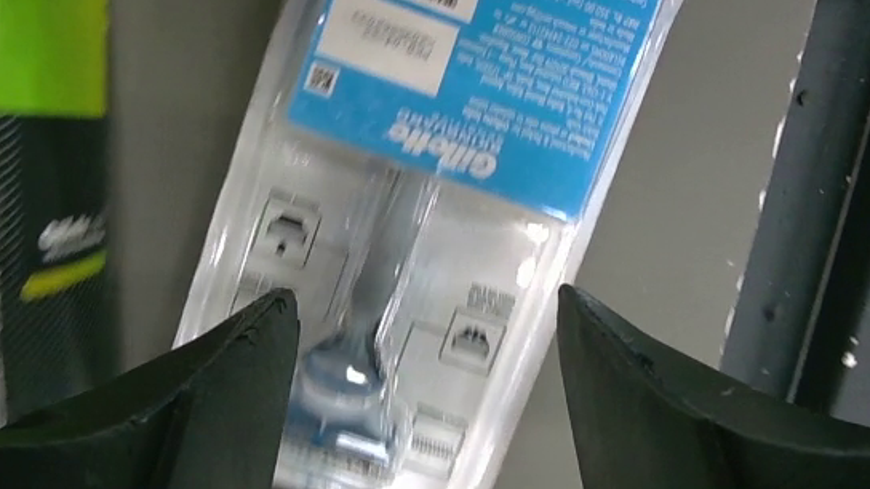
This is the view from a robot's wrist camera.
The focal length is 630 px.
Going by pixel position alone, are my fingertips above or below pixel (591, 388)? The fingertips appear above pixel (591, 388) in the photo.
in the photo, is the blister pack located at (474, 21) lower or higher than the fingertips In the photo, the blister pack located at (474, 21) appears higher than the fingertips.
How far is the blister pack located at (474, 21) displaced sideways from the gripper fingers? Should be 0.5in right.
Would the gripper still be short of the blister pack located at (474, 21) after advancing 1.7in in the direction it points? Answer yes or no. yes
